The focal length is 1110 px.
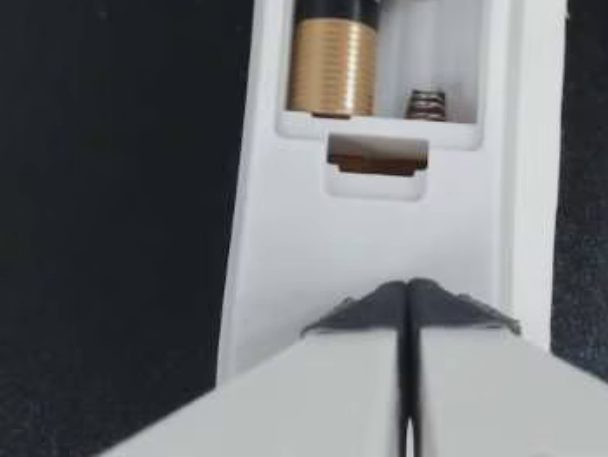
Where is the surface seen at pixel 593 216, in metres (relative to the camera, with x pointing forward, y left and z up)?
(0.190, -0.050, 0.002)

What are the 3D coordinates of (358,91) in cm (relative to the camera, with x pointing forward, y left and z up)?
(17.4, -0.9, 2.1)

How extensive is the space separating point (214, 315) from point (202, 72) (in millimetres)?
43

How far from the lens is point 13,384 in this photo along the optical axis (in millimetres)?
195

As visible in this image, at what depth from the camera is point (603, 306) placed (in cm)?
18.7

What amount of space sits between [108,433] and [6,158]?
5.1cm

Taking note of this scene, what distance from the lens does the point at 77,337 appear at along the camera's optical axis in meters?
0.195

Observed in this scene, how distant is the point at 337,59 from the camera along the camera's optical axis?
0.568ft

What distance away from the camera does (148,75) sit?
0.200 m

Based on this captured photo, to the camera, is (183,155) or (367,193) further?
(183,155)

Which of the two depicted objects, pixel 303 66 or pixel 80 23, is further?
pixel 80 23

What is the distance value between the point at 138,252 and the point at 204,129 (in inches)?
0.96

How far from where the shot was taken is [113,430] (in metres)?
0.192

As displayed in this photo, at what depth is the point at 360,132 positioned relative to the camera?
6.69 inches

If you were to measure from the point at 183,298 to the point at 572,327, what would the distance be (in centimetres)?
6.7

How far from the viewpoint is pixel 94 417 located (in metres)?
0.193

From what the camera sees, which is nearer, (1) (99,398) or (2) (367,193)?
(2) (367,193)

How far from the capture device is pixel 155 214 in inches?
7.74

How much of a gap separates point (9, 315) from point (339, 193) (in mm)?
66

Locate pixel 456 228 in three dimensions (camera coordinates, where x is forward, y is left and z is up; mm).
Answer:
(164, -23, 0)
